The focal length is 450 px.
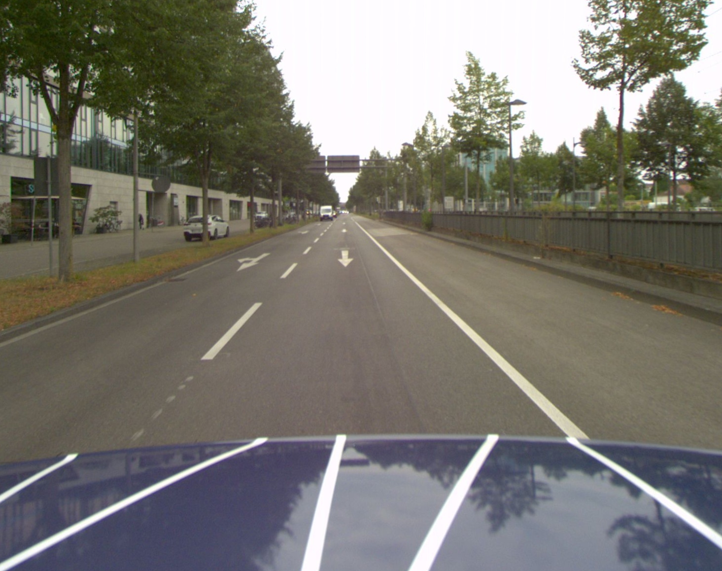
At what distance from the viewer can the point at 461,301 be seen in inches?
326

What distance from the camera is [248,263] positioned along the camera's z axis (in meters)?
15.1

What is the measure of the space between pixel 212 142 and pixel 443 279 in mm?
10237

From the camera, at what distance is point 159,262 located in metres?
14.5

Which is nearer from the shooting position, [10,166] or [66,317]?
[66,317]

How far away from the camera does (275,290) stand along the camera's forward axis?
9770 millimetres

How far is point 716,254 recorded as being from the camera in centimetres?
657

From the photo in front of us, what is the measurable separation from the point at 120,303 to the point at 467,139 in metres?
14.2

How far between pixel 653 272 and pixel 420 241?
1358 cm

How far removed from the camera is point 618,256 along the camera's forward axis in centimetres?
887

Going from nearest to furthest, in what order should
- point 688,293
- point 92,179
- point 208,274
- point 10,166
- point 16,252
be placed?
point 688,293 < point 208,274 < point 16,252 < point 10,166 < point 92,179

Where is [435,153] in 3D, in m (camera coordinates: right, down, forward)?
(5.07, -9.02, 29.63)

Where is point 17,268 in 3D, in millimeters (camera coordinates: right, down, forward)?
(-11536, -596, 14695)

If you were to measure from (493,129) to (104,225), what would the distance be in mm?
28613

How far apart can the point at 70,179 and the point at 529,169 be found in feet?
123

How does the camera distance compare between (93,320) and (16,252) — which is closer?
(93,320)

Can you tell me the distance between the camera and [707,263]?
6.73 meters

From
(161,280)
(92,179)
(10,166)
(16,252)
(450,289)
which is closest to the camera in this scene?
(450,289)

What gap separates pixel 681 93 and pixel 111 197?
47947 millimetres

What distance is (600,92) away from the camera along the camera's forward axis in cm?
851

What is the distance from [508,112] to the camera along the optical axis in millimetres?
17187

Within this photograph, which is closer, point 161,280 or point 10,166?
point 161,280

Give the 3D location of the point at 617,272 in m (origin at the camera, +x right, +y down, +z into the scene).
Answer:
(4.75, -0.30, 8.64)
